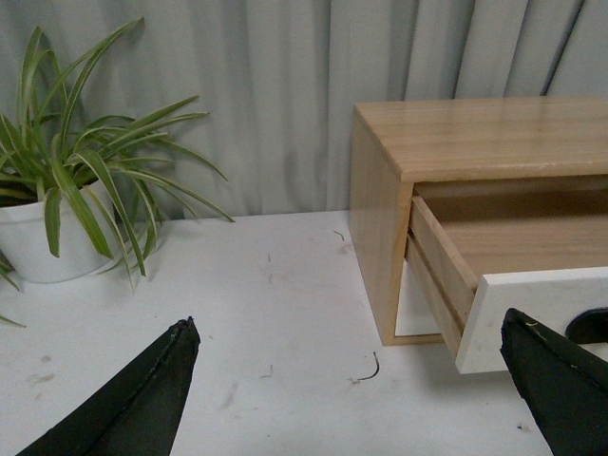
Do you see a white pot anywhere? Yes
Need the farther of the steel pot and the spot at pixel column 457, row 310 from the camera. I don't see the steel pot anywhere in the frame.
